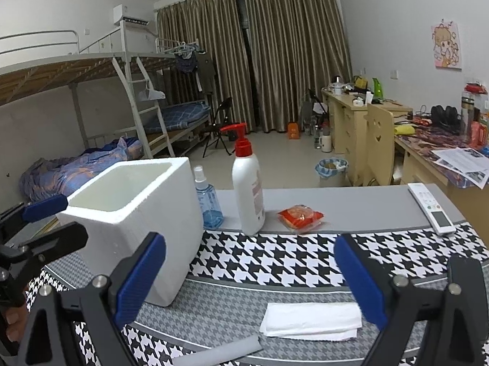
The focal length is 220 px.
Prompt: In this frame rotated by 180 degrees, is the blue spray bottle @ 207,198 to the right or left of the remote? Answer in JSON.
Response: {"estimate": "right"}

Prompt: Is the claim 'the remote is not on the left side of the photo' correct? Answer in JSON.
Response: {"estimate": "yes"}

